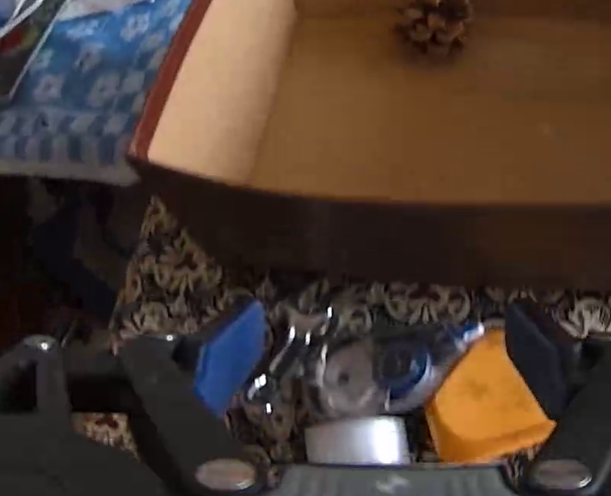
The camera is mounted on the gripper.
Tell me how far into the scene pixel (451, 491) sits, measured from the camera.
approx. 6.3 centimeters
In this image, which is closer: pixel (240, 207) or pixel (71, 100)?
pixel (240, 207)
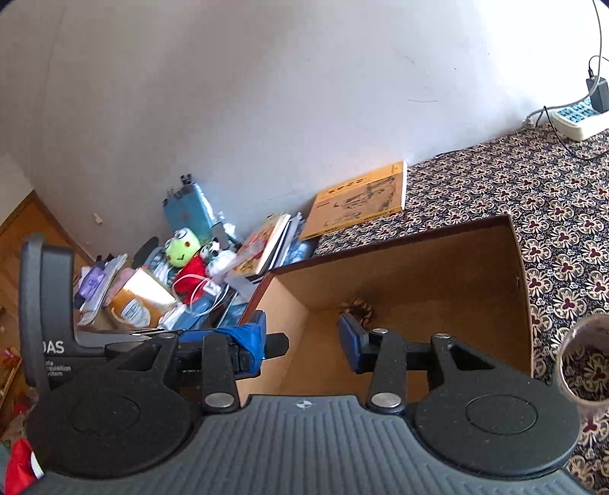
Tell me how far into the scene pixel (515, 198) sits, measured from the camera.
approx. 33.9 centimeters
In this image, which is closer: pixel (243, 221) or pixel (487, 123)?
pixel (487, 123)
